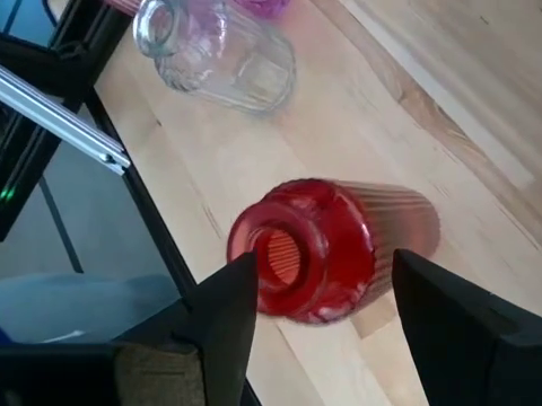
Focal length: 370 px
**Find the distance between the spot at 84,201 and the camera. (in metres)**
around 1.954m

**If I drew a straight line from the spot at 376,113 to the spot at 328,115, how long would it be? (in metres)**
around 0.033m

**Tell me the distance from the viewpoint to the spot at 366,331. (in metres)**
around 0.229m

**camera to the spot at 328,115 distance pls
(in metres)**
around 0.244m

**In the actual world, the spot at 247,152 is how far from the spot at 392,56? (in metres)**
around 0.122m

**How far back from the lens is the spot at 392,56? (in metres)**
around 0.219m

**Is the spot at 247,152 set back farther from the camera than the spot at 344,384? Reply YES or NO.**
YES

**What's the camera depth reading for the spot at 376,113? (in metres)**
around 0.225m

